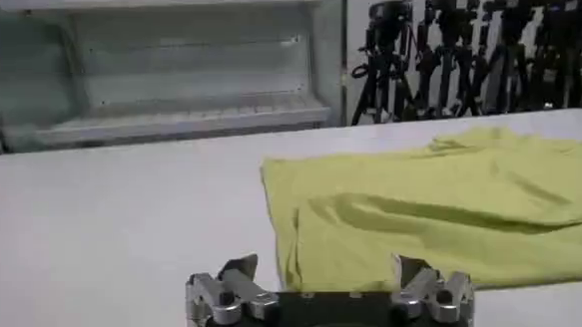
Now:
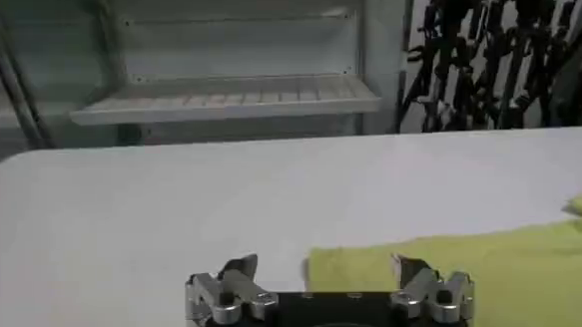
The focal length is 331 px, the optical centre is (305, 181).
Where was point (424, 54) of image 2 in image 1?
[369, 70]
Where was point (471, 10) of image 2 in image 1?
[400, 31]
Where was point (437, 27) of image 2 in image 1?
[376, 47]
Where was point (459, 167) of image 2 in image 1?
[379, 147]
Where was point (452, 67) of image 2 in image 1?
[390, 79]
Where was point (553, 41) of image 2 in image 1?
[476, 58]
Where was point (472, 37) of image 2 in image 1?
[403, 53]
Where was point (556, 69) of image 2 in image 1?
[480, 81]
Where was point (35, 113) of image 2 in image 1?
[1, 134]
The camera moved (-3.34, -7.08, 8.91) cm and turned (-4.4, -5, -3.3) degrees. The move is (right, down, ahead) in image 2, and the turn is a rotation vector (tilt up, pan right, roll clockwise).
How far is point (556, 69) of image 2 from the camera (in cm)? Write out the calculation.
Match in image 1: (480, 81)
Lens distortion: small
Without the rotation = (480, 81) rotated by (4.4, 5, 3.3) degrees = (531, 58)
Disparity in x = 531 - 556 = -25 px
Pixels from centre = 531 - 305 = 226 px
Depth = (focal length × move right - pixels from centre × move ahead) / disparity = (331 × (-3.34) - 226 × 8.91) / (-25) = (-1105.54 - 2013.66) / (-25) = -3119.2 / (-25) = 124.8 cm
